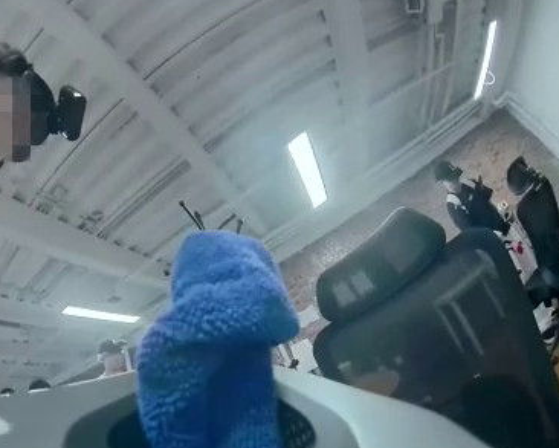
Question: From this vantage point, how far off is the point at (x=426, y=323)?
Answer: 46 centimeters.

Question: Say the depth of the point at (x=167, y=150).
Answer: 178 centimeters.

Question: Is the point at (x=385, y=360) further away from the camera than the point at (x=329, y=225)?
Answer: No.

